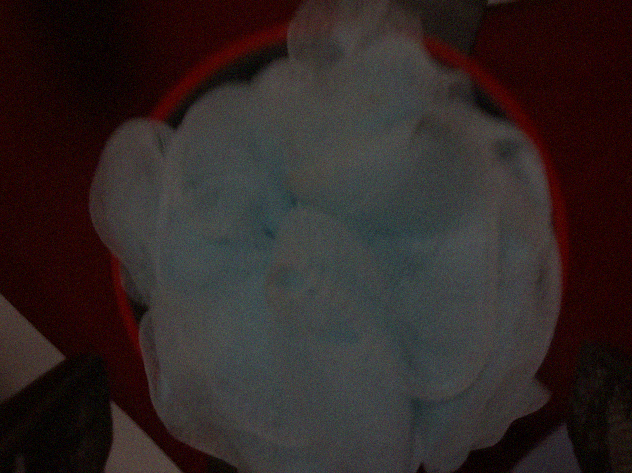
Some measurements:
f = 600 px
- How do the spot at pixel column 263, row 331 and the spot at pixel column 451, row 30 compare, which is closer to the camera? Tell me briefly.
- Pretty sure it's the spot at pixel column 263, row 331.
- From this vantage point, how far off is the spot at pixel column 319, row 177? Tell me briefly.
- Roughly 13.9 centimetres from the viewpoint.
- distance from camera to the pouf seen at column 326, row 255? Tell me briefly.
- Estimated at 14.0 centimetres.
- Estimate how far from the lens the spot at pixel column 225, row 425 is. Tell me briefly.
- 16.2 centimetres or so.
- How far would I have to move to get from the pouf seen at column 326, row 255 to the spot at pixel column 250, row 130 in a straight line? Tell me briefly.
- About 4.3 centimetres.
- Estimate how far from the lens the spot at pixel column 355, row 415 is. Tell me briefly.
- I'd estimate 14.9 centimetres.
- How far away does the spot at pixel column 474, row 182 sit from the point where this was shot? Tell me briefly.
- Roughly 14.5 centimetres.
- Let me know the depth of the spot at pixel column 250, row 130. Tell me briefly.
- 15.9 centimetres or so.
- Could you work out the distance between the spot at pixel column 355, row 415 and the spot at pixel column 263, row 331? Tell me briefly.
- It's about 3.1 centimetres.
